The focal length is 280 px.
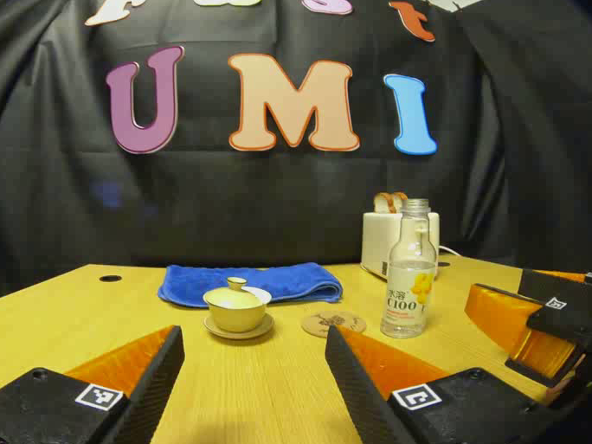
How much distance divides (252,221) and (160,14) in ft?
2.721

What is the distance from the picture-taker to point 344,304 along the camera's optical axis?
0.450 m

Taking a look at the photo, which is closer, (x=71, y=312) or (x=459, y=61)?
(x=71, y=312)

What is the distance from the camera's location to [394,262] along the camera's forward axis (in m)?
0.319

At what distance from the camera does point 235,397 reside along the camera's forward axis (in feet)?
0.641

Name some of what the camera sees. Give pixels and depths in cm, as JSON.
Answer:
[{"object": "table", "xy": [256, 406], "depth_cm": 18.6}, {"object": "toaster", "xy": [381, 241], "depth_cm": 59.4}, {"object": "coaster", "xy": [339, 318], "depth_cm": 37.7}, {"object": "blue towel", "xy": [255, 278], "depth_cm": 50.0}, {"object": "bottle", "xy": [409, 273], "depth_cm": 30.4}]

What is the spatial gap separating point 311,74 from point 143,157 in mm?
527

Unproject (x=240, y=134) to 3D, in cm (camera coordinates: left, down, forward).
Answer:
(13.4, -24.8, 64.7)

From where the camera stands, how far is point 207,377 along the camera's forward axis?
8.75 inches

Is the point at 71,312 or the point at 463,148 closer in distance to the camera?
the point at 71,312

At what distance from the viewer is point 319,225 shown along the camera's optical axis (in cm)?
72.0

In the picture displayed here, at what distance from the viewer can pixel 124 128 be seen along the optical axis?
58.3cm

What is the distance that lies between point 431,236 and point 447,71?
780 millimetres

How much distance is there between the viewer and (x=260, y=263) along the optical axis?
70.8cm

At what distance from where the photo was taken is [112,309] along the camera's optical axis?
0.355m

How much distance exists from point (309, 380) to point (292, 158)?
0.579 metres

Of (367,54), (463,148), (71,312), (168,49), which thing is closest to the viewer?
(71,312)

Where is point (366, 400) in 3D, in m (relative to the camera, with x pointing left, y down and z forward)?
(-0.031, 0.079, 0.086)
